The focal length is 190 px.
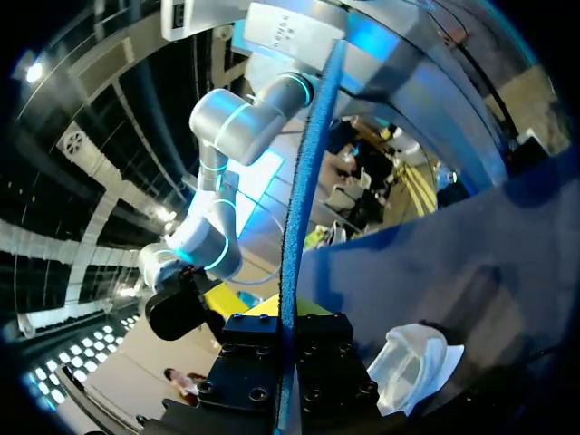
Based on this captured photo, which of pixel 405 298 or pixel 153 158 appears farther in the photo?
pixel 153 158

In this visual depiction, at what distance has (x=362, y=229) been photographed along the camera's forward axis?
84.16 inches

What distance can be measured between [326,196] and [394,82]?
1.705m

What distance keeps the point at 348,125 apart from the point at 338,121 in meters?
0.147

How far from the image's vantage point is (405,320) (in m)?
0.263

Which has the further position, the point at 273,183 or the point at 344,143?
the point at 344,143

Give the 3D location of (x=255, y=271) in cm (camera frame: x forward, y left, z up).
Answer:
(226.5, 40.7, -60.1)

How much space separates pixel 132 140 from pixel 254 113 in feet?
15.073

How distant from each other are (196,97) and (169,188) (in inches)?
111.63

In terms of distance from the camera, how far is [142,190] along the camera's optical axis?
387.4 centimetres

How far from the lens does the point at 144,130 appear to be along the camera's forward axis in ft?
10.216

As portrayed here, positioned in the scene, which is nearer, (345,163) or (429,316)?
(429,316)

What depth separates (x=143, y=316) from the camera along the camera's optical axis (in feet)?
5.874

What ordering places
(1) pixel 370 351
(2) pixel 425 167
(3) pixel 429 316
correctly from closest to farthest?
(3) pixel 429 316 → (1) pixel 370 351 → (2) pixel 425 167

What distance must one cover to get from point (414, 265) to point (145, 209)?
5729 mm

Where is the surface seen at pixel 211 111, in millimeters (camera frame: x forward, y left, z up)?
(316, 154, 223)

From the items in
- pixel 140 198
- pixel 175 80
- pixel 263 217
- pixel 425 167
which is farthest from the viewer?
pixel 140 198

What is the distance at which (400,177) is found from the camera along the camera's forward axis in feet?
6.347

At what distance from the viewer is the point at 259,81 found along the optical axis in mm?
471

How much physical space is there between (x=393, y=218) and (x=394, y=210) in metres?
0.113

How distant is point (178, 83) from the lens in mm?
3159

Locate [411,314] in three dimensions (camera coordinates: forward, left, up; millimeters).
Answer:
(258, -218, -162)

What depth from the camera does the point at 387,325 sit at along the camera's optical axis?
29.2 cm
